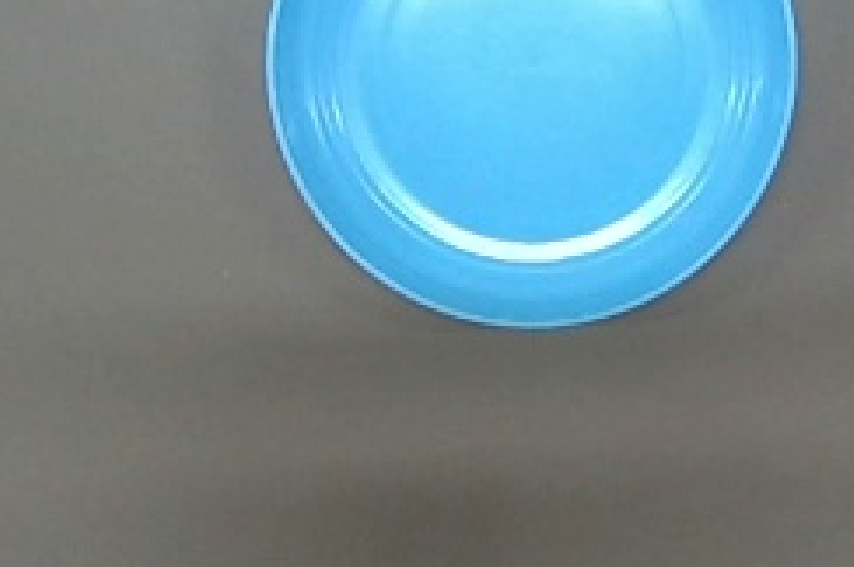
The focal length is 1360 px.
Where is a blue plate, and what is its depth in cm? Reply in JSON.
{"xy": [530, 68], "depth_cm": 52.3}
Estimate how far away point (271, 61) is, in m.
0.508
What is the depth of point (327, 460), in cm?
54.9
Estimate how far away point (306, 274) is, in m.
0.540
